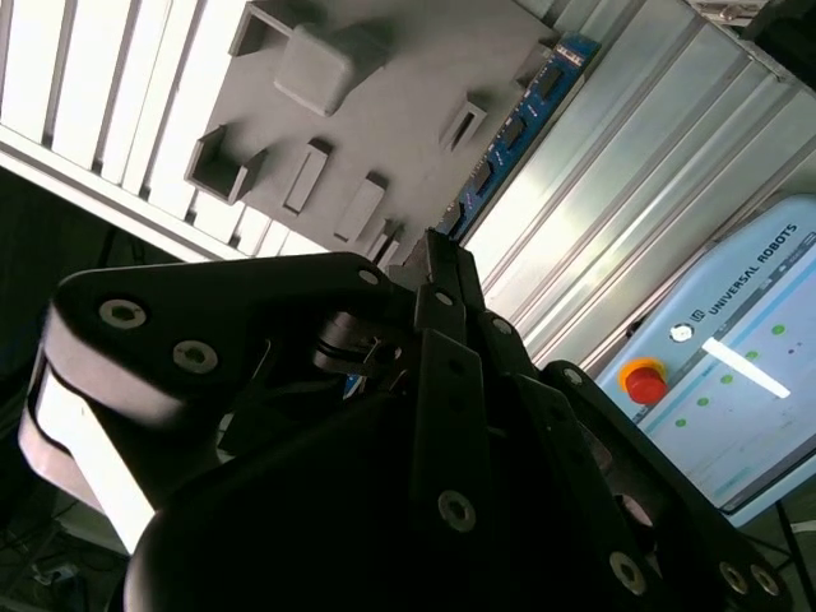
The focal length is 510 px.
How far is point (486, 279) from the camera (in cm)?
41.5
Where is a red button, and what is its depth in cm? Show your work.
Pixel: (647, 388)
Edges: (636, 369), (655, 402)
Size in pixels = √((655 − 636)² + (402 − 369)²) = 38 px
Actual size ≈ 3.0 cm
Depth = focal length × actual size / size in pixels = 510 × 3.0 / 38 = 40.3 cm
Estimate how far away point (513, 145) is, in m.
0.16
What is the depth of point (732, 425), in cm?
43.8
